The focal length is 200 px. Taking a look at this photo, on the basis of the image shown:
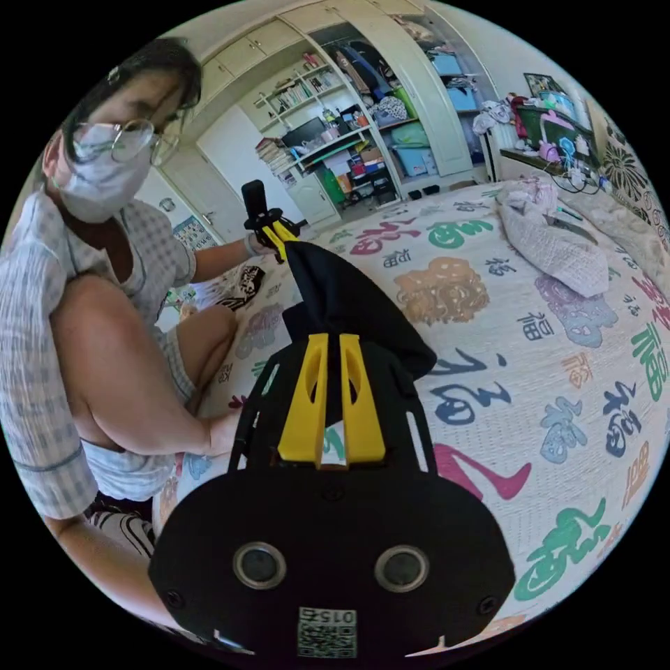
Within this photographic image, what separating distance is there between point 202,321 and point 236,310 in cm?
17.2

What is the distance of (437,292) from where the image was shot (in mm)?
292

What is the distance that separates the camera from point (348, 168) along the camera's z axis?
1579mm

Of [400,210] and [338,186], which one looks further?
[338,186]

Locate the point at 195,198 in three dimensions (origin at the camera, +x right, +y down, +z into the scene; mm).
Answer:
(-1586, -1600, 1496)

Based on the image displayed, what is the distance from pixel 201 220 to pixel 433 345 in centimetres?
249.1

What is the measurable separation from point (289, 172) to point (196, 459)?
7.727 ft

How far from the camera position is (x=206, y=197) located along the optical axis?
64.17 inches

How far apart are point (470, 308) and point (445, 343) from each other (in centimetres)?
7.4

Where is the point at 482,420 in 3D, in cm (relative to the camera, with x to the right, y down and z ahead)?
(15.7, 8.5, 16.6)

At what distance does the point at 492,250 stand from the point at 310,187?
2.004 meters

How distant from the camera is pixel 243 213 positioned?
218.2cm

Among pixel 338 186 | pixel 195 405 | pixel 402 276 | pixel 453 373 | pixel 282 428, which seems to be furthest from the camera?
pixel 338 186

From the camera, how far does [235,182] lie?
1873 mm

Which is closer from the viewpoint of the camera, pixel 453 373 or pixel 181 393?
pixel 453 373

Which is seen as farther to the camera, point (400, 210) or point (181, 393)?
point (400, 210)

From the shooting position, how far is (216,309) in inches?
20.85

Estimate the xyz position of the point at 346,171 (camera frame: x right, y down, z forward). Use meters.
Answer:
(0.104, -1.793, 1.608)

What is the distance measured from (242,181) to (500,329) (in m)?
3.025

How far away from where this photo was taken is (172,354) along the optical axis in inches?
16.34

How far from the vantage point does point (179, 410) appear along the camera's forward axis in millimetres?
282

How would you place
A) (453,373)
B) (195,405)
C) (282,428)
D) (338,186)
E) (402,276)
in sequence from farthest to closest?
(338,186), (195,405), (402,276), (453,373), (282,428)

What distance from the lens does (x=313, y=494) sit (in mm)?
43
